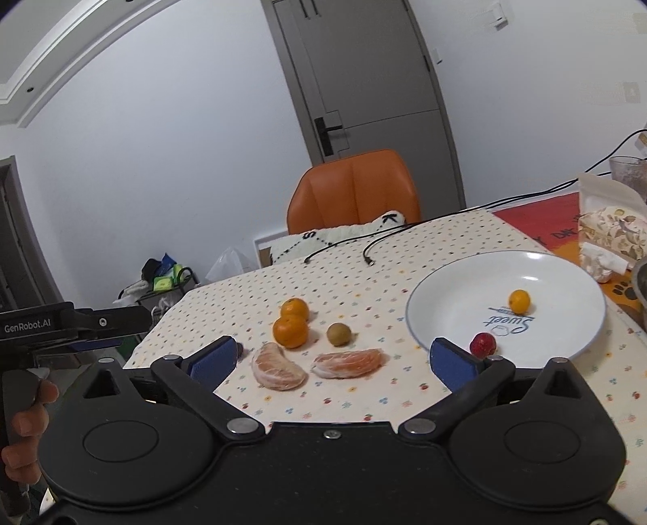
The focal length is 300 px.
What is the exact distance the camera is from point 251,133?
166.5 centimetres

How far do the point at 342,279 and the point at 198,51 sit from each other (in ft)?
6.202

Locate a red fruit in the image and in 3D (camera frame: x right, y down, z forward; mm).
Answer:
[483,343], at (129, 66, 231)

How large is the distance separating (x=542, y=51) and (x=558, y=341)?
995 millimetres

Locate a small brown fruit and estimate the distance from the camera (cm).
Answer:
[338, 334], 33.3 cm

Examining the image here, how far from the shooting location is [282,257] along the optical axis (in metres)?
1.009

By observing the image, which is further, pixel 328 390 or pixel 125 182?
pixel 125 182

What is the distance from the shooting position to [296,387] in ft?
0.965

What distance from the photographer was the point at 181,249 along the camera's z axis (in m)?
1.926

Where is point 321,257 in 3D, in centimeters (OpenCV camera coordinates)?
(-2.3, -2.1, 62.8)

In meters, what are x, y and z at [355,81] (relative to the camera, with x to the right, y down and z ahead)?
(0.136, -1.101, 1.549)

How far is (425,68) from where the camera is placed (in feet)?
4.956

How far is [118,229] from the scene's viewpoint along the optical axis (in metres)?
1.849

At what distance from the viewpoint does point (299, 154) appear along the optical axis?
1727 millimetres

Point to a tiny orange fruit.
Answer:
[519, 301]

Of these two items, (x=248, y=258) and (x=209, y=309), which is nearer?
(x=209, y=309)

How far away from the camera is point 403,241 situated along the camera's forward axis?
1.904 ft

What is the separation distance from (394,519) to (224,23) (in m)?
2.186

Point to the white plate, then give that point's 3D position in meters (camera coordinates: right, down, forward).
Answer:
(464,291), at (0.156, 0.029, 0.333)

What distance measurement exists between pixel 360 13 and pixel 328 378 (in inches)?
78.65

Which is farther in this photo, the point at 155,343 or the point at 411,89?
the point at 411,89
